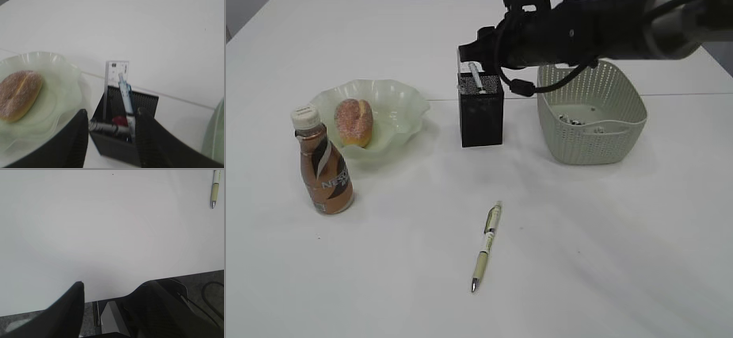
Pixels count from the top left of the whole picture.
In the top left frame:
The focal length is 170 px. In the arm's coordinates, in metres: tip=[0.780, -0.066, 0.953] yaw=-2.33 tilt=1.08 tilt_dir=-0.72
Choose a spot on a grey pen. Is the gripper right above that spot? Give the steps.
Grey pen: at (108, 128)
Spot straight below the gripper: (119, 166)
Offset right in the image ~ -0.009 m
Offset up in the image ~ 0.024 m
Image right, in the arm's axes = (cos(yaw), sin(yaw)) = (cos(-2.33), sin(-2.33)) = (-0.688, -0.725)
Image up, in the arm's axes = (-sin(yaw), cos(yaw)) = (0.725, -0.688)
Move = offset right * image right + offset up * image up = -0.009 * (-0.688, -0.725) + 0.024 * (0.725, -0.688) = (0.024, -0.010) m
Goal = tip + move = (0.780, -0.066) + (0.024, -0.010) = (0.804, -0.076) m
Distance to move = sqrt(0.024**2 + (-0.010)**2) = 0.026 m
Lined up (within 0.02 m)? 0.026 >= 0.02, so no
